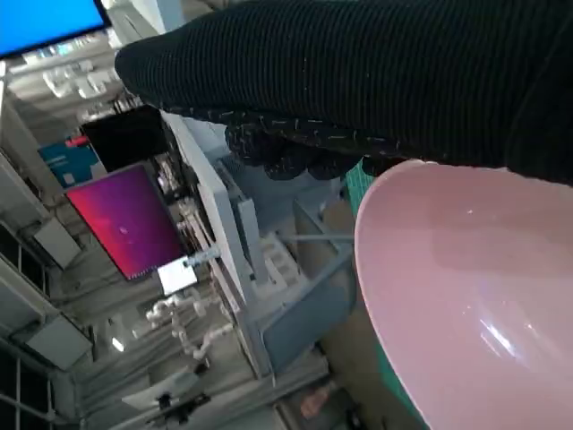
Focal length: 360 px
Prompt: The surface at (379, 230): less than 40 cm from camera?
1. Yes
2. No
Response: 1

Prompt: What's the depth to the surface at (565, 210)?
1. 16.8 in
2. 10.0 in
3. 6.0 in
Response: 3

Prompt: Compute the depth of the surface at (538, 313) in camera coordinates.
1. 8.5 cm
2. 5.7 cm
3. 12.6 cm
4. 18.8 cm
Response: 4

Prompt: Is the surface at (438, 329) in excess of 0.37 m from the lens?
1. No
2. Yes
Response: 1

